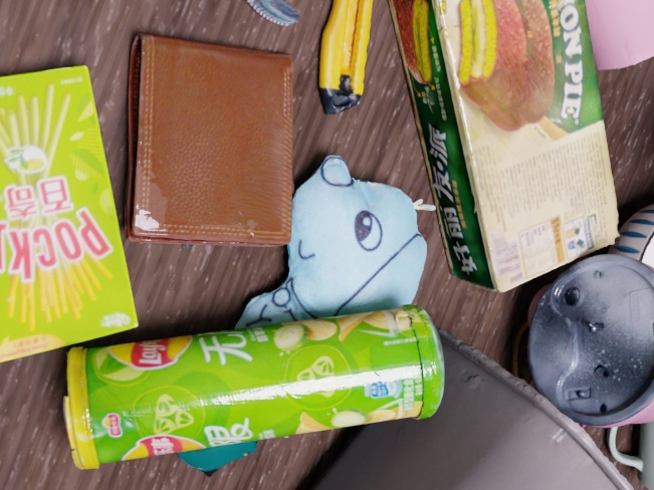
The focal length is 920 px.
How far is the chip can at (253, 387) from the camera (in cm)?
55.1
